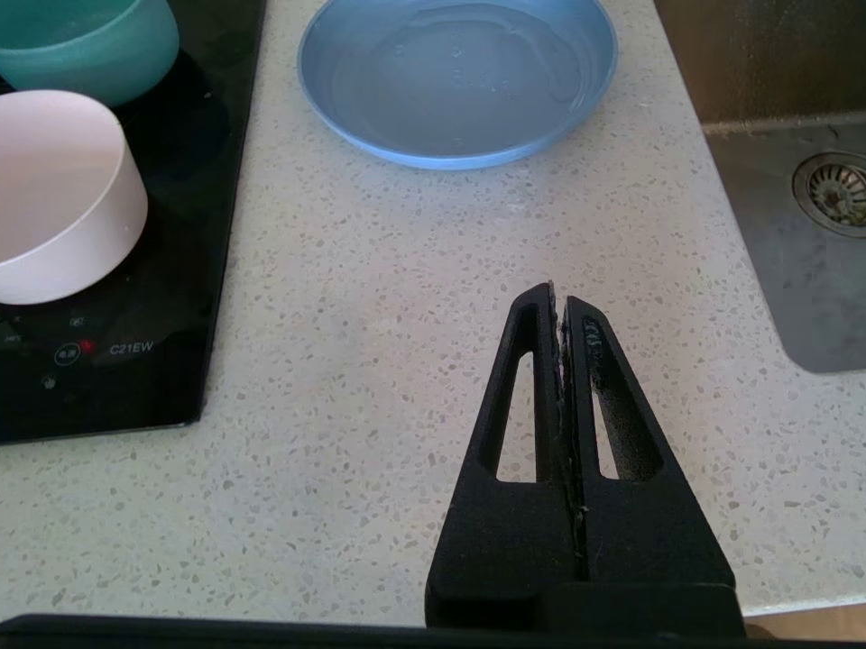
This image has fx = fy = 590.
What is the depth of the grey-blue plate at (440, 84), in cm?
36.4
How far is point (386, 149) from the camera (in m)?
0.330
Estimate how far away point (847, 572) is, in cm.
25.2
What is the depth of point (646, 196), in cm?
35.0
